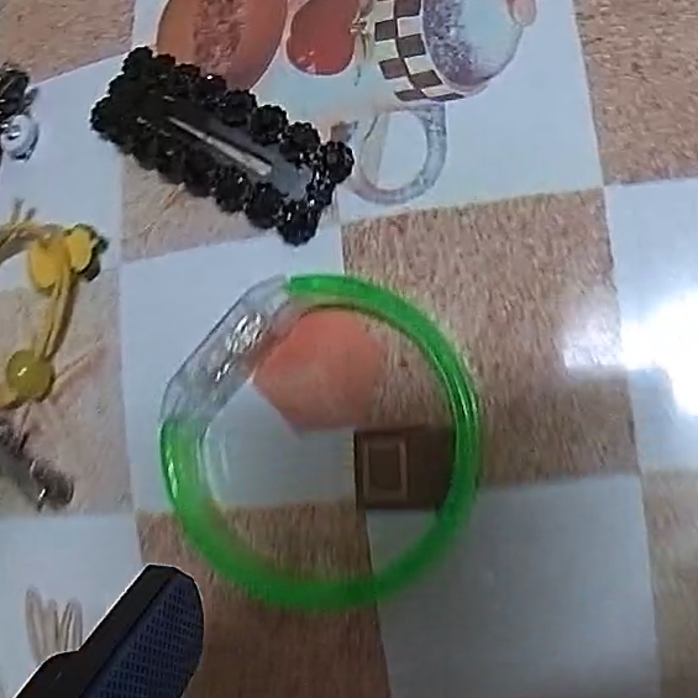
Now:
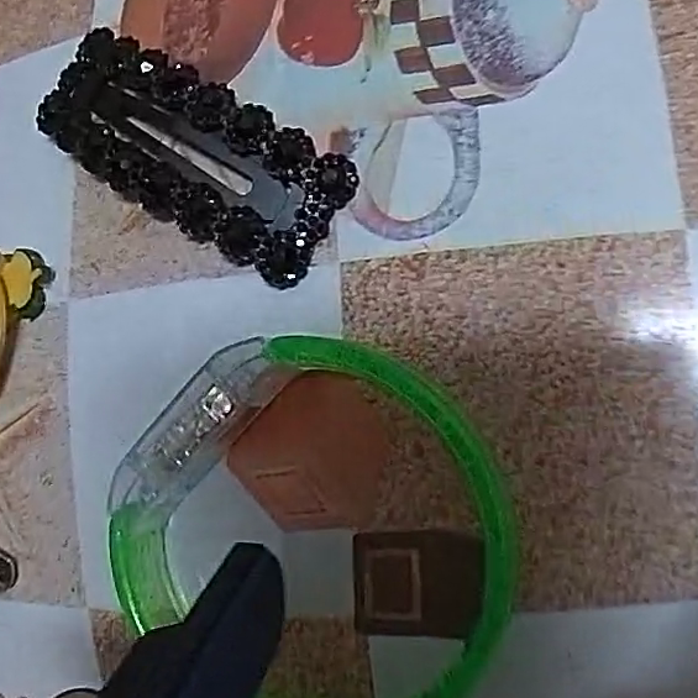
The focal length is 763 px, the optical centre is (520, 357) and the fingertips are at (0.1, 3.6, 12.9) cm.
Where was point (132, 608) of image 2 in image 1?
[177, 505]
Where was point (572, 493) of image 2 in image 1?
[522, 390]
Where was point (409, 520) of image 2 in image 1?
[397, 418]
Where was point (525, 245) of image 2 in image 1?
[482, 204]
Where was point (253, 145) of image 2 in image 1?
[271, 136]
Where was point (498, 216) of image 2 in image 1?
[461, 183]
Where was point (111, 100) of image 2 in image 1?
[153, 104]
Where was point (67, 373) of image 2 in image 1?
[119, 321]
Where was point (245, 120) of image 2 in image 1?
[264, 117]
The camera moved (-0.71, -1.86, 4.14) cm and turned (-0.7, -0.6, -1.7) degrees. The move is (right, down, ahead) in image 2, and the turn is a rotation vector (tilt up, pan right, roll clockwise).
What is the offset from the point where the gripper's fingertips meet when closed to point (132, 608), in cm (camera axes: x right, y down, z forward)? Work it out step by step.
Same point in image 1: (177, 505)
Lens distortion: too large to triangulate
Depth by eye ≈ 12.9 cm
Right of the camera ≈ -7.6 cm
Down from the camera ≈ 4.9 cm
From the fingertips = (right, down, depth) − fingertips = (-7.6, 4.9, 12.9) − (0.1, 3.6, 12.9) = (-7.7, 1.3, 0.0) cm
Between the fingers? no
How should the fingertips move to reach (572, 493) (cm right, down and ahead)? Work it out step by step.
Same point in image 1: (522, 390)
Lens distortion: small
Corrected for the turn = (522, 390) rotated by (0.7, 0.6, 1.7) degrees = (529, 381)
Disparity in y = 381 − 493 = -112 px
Pixels from centre = 381 − 357 = 24 px
Depth = (focal length × move down − pixels from centre × move ahead) / disparity = (763 × (-1.86) − 24 × 4.14) / (-112) = (-1419.18 − 99.36) / (-112) = -1518.54 / (-112) = 13.6 cm
Right of the camera = (x − centre x) × depth / focal length = (572 − 520) × 13.6 / 763 = 0.9 cm
Down from the camera = (y − centre y) × depth / focal length = (493 − 357) × 13.6 / 763 = 2.4 cm
From the fingertips = (right, down, depth) − fingertips = (0.9, 2.4, 13.6) − (0.1, 3.6, 12.9) = (0.8, -1.2, 0.7) cm
Between the fingers? maybe
